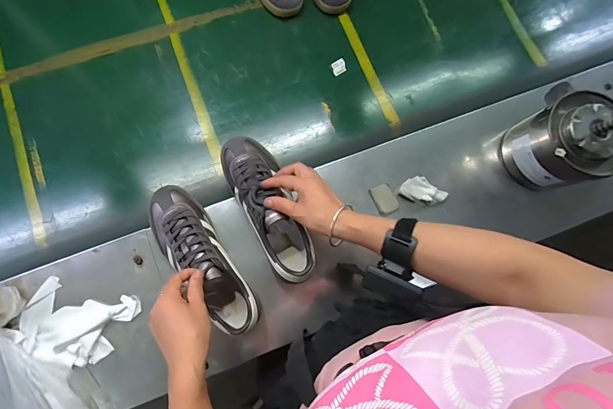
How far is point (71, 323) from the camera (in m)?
0.539
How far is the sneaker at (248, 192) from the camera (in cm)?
54.5
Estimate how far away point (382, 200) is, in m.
0.604
